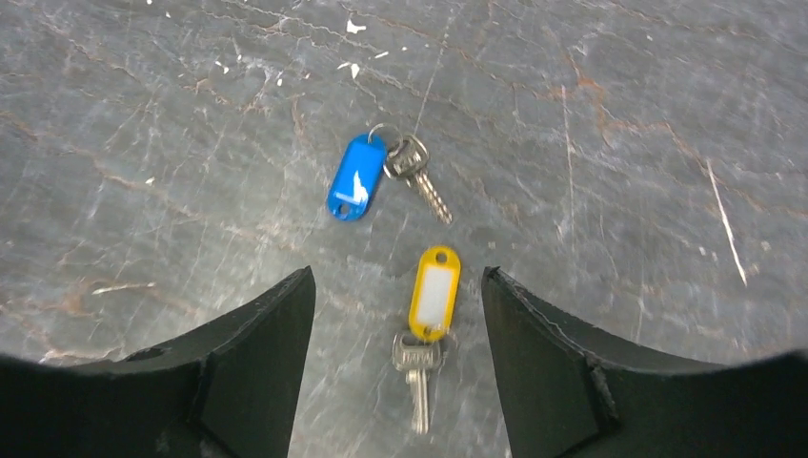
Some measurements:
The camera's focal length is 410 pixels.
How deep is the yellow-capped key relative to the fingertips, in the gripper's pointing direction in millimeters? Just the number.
22

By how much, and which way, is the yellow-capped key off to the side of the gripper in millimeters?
16 to the right

